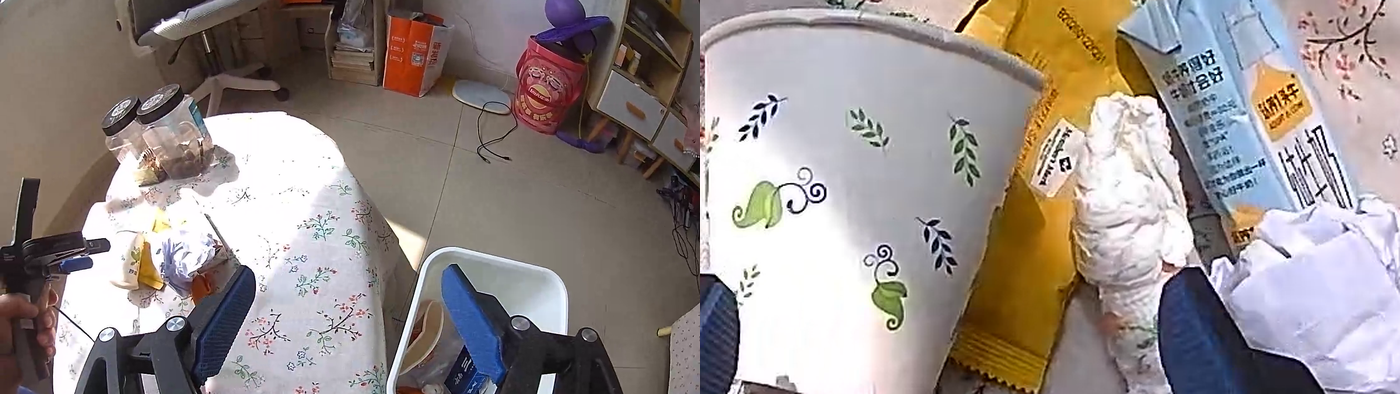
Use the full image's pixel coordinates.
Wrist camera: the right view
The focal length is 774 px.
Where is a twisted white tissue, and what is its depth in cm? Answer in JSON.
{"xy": [1128, 231], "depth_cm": 20.4}
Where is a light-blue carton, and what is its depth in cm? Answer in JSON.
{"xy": [1254, 99], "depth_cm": 22.0}
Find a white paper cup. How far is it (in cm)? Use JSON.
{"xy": [859, 200], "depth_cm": 15.9}
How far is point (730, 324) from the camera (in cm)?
11.2
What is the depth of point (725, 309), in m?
0.11
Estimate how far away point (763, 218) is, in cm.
16.0
